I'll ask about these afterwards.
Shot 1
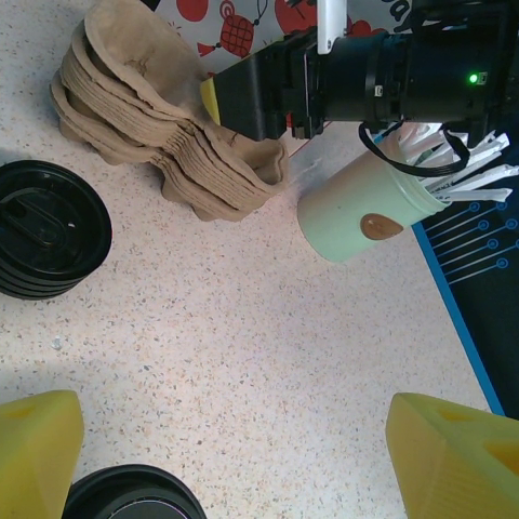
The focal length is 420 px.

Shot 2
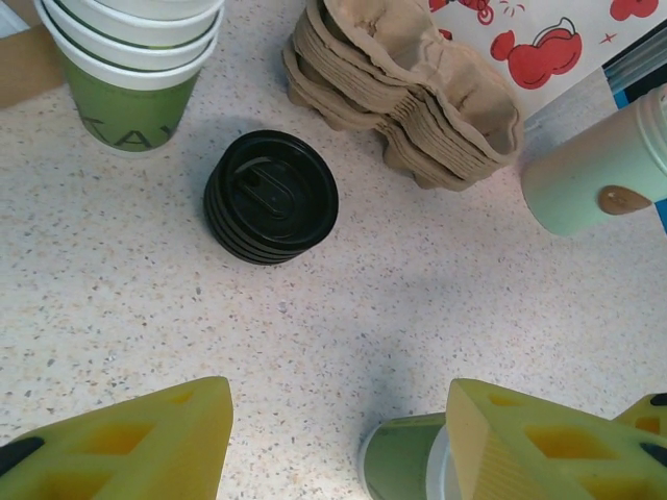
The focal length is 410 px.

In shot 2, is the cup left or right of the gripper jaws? right
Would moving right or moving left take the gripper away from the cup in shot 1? left
